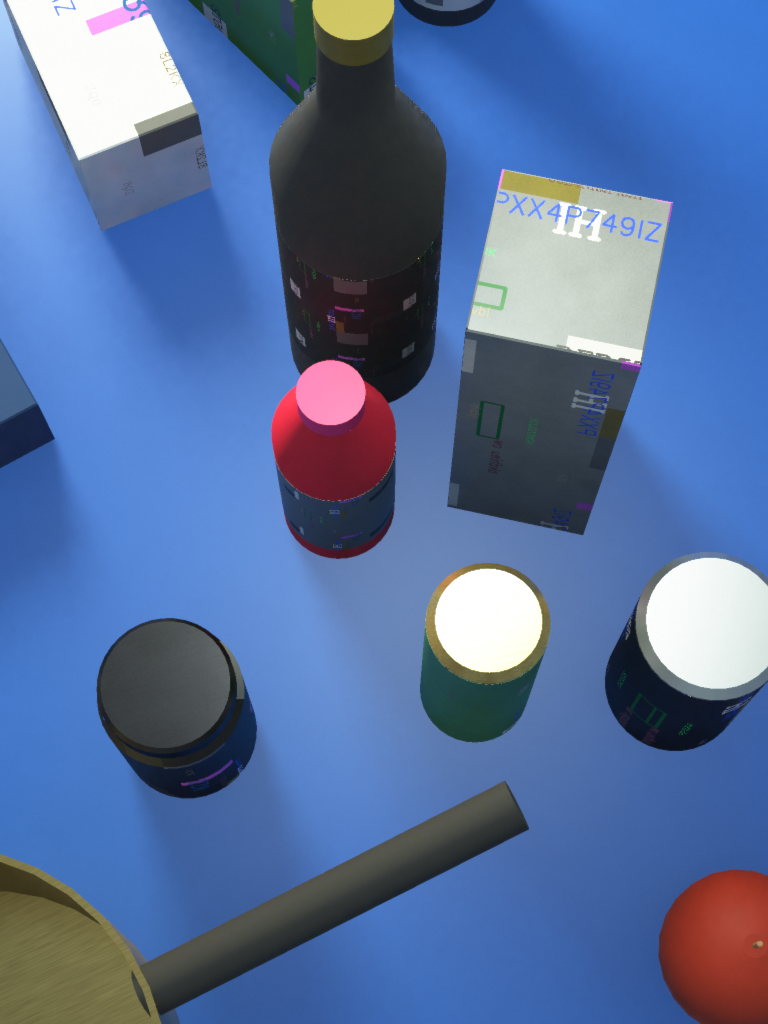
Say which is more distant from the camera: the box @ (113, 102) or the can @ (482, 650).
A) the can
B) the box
B)
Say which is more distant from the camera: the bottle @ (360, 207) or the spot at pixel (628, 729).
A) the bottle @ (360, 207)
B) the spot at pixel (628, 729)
B)
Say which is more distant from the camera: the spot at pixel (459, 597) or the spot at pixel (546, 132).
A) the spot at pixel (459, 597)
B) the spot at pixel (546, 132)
B)
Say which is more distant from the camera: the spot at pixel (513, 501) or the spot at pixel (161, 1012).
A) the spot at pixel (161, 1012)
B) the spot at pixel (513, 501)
B)
